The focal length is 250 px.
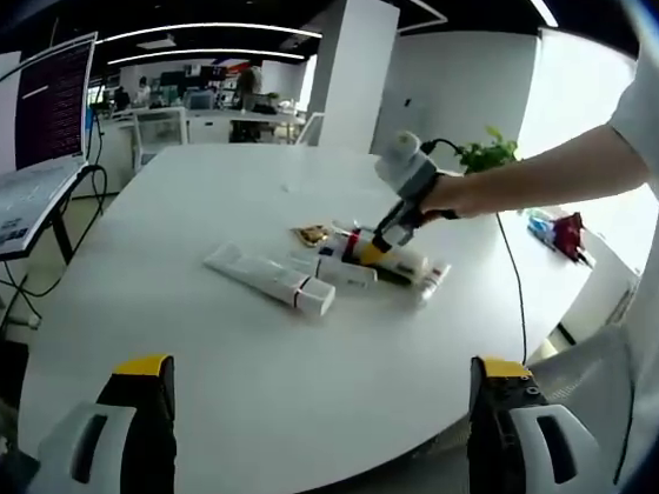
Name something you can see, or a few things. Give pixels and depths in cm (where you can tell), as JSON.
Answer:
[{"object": "laptop", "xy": [22, 142]}, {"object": "potted plant", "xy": [486, 152], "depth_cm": 86.8}, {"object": "white pillar", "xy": [352, 66], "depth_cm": 236.0}, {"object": "large round white table", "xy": [234, 366], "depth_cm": 21.6}]

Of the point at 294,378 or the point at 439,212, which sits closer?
the point at 294,378

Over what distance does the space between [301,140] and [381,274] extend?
179.2 centimetres

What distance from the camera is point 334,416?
0.632 ft

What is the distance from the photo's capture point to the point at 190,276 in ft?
1.00

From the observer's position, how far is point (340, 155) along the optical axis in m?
1.12

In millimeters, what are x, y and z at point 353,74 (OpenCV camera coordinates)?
(301, -2036, 2427)

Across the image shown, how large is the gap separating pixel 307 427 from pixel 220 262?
0.830 ft

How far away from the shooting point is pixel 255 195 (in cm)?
56.0

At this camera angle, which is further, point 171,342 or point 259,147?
point 259,147

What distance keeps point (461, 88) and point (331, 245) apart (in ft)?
10.17

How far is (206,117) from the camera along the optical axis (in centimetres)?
192.2

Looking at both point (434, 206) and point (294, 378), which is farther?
point (434, 206)

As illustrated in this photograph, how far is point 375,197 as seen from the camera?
0.70 m

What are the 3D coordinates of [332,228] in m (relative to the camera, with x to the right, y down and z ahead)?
(0.006, -0.035, 0.480)

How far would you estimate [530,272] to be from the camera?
0.52 metres

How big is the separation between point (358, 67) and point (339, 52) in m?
0.30

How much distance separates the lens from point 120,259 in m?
0.29
